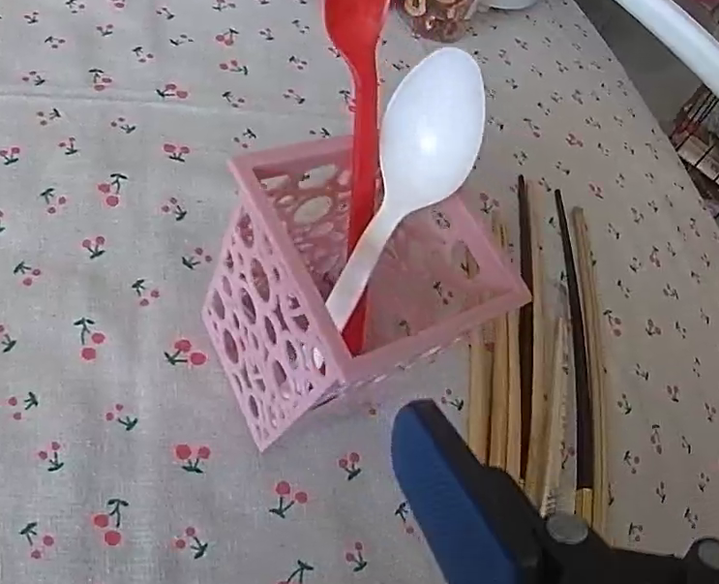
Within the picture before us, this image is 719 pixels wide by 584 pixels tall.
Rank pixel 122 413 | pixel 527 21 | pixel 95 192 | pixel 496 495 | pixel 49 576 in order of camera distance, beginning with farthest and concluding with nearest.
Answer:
pixel 527 21
pixel 95 192
pixel 122 413
pixel 49 576
pixel 496 495

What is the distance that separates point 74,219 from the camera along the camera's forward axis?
24.6 centimetres

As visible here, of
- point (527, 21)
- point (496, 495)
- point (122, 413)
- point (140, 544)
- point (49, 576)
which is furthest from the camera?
point (527, 21)

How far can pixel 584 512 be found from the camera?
27.5cm

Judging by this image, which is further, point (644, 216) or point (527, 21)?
point (527, 21)

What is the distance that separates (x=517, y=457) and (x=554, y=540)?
195mm

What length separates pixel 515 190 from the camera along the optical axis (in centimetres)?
37.5

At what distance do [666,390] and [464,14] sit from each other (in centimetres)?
29.4

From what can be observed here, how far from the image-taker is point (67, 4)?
1.007 ft

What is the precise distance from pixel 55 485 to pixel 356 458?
0.12m

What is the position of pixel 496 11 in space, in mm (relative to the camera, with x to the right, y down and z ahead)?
(139, -244, 491)

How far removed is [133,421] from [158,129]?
154 millimetres

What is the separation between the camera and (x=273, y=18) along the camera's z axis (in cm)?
36.7

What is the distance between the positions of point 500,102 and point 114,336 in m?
0.32

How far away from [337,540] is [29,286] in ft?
0.55

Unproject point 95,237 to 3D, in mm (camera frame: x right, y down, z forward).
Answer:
(-118, -24, 248)

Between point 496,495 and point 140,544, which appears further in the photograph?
point 140,544

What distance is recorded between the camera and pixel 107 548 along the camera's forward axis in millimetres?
191

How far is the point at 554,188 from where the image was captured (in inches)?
15.46

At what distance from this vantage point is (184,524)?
0.21 meters

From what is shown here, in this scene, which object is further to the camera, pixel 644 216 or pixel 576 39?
pixel 576 39

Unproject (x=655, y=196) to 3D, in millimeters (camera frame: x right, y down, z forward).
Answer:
(251, -70, 445)

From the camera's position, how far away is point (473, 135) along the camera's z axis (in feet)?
0.58
